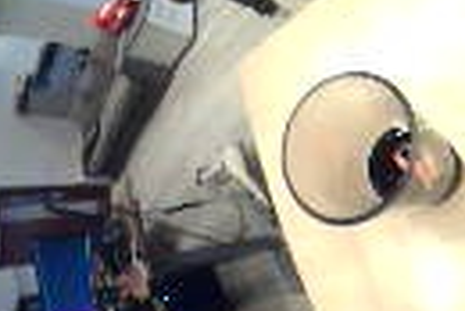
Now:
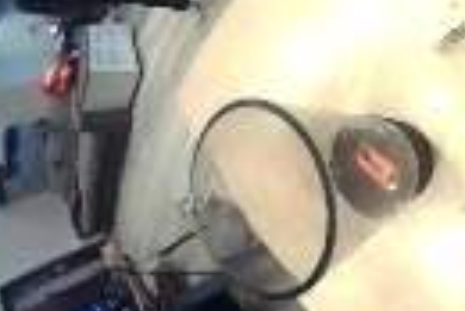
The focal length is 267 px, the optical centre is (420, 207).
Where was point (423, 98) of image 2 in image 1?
[463, 125]
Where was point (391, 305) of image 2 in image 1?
[389, 301]
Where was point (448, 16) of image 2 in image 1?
out of view
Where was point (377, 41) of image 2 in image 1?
[435, 70]
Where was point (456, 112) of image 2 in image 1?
out of view
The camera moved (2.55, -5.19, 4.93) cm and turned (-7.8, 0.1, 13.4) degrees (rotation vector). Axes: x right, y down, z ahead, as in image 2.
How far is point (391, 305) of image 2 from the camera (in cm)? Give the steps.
In image 1: (389, 301)
Lens distortion: small
Corrected for the turn = (389, 301) rotated by (7.8, -0.1, -13.4) degrees = (407, 267)
Shift in y = 267 - 305 = -38 px
Pixels from centre = 267 - 207 = 60 px
Depth = (focal length × move down - pixels from centre × move ahead) / shift = (267 × (-5.19) - 60 × 4.93) / (-38) = (-1385.73 - 295.8) / (-38) = -1681.53 / (-38) = 44.3 cm
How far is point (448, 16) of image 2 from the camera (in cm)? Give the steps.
In image 1: out of view, so can't triangulate
Depth by eye ≈ 30.7 cm
